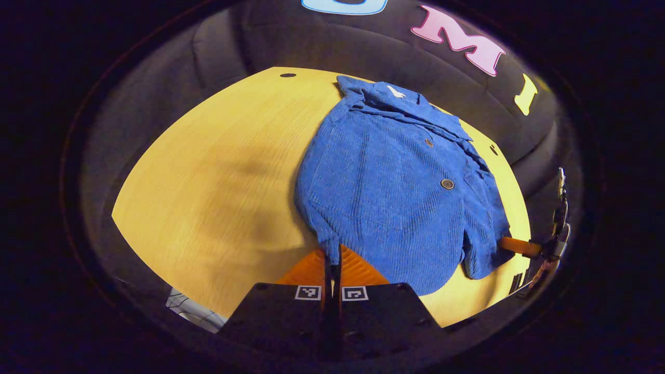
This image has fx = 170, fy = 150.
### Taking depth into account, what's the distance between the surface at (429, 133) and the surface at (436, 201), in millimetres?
208 mm.

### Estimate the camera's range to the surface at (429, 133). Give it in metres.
0.301 m.

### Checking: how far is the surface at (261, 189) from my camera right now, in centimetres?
17.4 cm.

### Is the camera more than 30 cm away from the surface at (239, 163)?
Nope.

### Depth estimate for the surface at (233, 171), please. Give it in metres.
0.181 m.

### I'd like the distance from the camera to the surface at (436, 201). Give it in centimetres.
19.1 cm.

